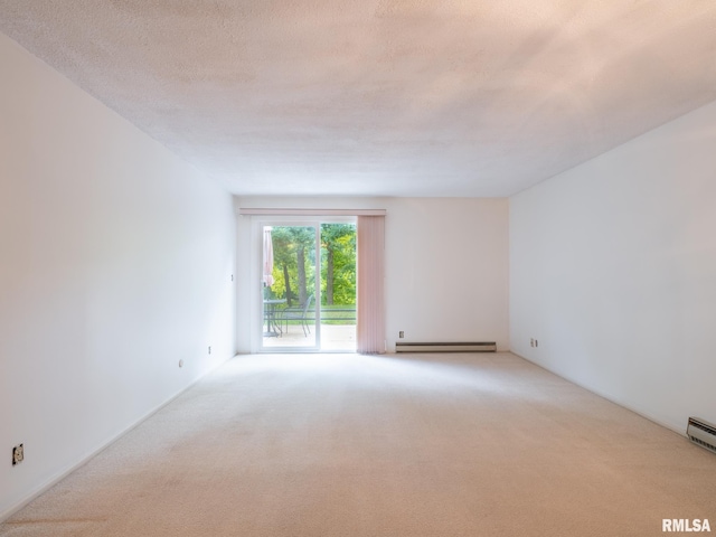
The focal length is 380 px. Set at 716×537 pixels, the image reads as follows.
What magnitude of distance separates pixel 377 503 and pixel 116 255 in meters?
2.43

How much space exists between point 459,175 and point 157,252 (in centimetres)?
332

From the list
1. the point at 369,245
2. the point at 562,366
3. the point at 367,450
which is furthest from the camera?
the point at 369,245

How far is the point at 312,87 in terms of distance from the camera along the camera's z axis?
2309mm

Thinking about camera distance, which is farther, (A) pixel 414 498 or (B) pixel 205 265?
(B) pixel 205 265

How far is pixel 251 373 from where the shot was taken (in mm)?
4730

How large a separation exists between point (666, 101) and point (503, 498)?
8.96ft

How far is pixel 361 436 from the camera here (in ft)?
9.48

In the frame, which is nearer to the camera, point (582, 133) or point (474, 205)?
point (582, 133)

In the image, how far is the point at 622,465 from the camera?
2.45 meters

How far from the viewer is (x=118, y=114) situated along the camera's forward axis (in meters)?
2.79

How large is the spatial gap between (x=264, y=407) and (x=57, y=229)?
7.13 ft

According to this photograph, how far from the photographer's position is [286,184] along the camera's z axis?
4941 millimetres

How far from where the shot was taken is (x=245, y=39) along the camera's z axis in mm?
1819

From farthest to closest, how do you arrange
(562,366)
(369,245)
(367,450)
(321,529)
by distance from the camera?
(369,245)
(562,366)
(367,450)
(321,529)

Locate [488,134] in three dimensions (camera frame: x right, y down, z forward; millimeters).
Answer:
(1075, -1103, 3160)

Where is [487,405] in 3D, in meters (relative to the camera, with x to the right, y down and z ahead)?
(1.21, 1.28, 3.57)

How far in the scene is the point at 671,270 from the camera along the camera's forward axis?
2.98 m

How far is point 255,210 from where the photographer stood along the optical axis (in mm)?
5719

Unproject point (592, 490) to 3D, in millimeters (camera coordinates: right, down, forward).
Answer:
(1332, 1262, 2178)

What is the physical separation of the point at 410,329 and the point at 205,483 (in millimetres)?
4066

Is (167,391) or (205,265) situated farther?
(205,265)

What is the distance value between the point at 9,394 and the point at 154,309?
4.84 feet
